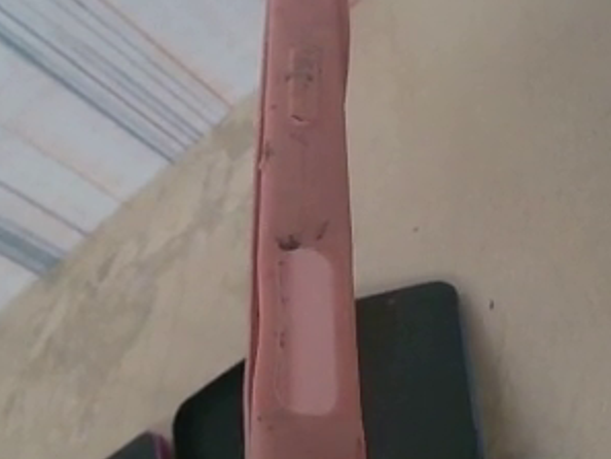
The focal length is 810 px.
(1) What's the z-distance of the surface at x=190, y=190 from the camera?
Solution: About 51.3 cm from the camera.
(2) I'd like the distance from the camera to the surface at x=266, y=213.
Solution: About 9.0 cm from the camera.
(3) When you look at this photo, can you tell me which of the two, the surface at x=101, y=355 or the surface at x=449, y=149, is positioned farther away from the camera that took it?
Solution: The surface at x=101, y=355 sits farther back.
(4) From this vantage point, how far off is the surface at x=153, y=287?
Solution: Roughly 49.1 cm.
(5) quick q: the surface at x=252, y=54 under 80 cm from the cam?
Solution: yes
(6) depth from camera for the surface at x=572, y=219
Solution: 32.3 cm or so.
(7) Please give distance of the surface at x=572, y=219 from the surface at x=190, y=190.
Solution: They're about 26.1 cm apart.
